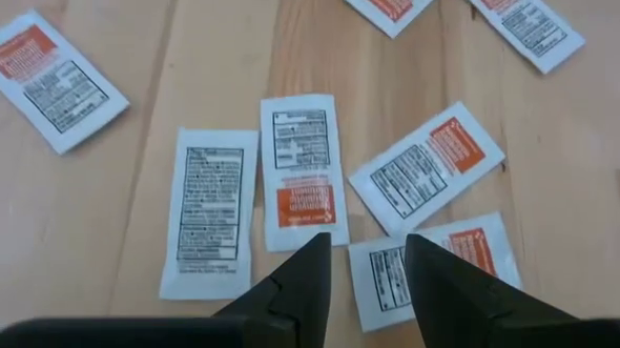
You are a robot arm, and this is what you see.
If the orange-marked packet at (305, 197) were picked up and set down at the white packet at (66, 98), it would have traveled across the image to the left.
Toward the white packet at (66, 98), the orange-marked packet at (305, 197) must move in the image in this vertical direction: up.
